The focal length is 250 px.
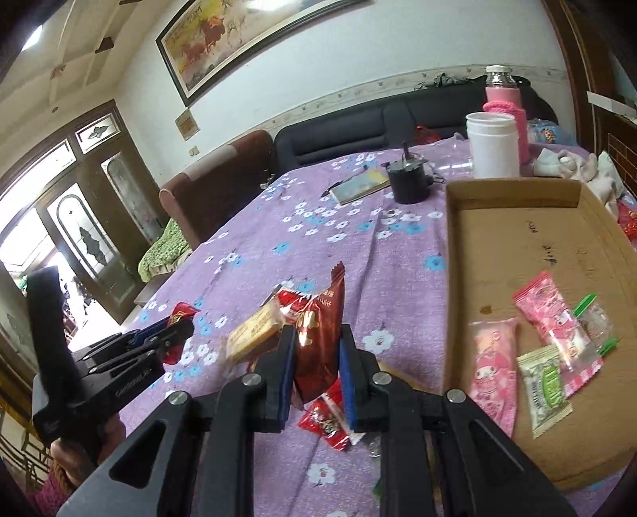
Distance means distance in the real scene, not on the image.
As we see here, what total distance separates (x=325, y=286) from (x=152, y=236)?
3.380 metres

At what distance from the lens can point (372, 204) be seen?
1.234 ft

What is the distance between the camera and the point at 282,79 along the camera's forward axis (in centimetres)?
139.0

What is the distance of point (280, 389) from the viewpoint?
7.6cm

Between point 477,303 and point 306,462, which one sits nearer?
point 306,462

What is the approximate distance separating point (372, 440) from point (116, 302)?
3.360 m

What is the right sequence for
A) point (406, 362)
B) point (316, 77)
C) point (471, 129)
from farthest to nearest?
point (316, 77)
point (471, 129)
point (406, 362)

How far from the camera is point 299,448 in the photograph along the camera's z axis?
141mm

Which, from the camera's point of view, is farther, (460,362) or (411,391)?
(460,362)

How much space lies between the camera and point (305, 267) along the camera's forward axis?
1.005 ft

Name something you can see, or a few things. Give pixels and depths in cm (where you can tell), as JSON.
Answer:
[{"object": "dark red snack packet", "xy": [321, 338], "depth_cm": 10.8}, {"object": "cardboard box", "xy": [518, 255], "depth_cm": 17.7}, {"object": "pink bottle", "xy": [506, 103]}]

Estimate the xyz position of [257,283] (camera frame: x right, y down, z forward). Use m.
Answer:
(-0.080, 0.022, 0.327)

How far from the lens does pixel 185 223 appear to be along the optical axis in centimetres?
127.7

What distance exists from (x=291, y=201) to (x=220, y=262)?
0.673ft

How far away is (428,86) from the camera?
3.440 feet

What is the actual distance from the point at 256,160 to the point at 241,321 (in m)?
1.607

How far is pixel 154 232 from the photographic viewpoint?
2793mm

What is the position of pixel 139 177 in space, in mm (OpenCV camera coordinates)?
(-2386, -1219, 2513)
